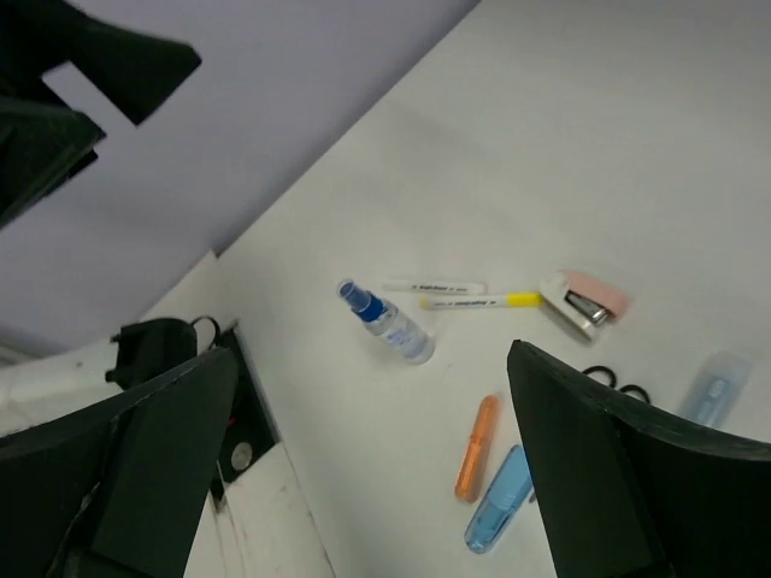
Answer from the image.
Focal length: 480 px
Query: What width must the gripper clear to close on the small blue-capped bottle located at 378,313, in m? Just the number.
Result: 0.031
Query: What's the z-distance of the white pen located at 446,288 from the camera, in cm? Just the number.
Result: 48.0
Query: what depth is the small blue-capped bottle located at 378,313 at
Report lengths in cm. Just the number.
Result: 39.2
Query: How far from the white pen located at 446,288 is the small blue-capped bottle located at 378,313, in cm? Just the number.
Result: 11.2
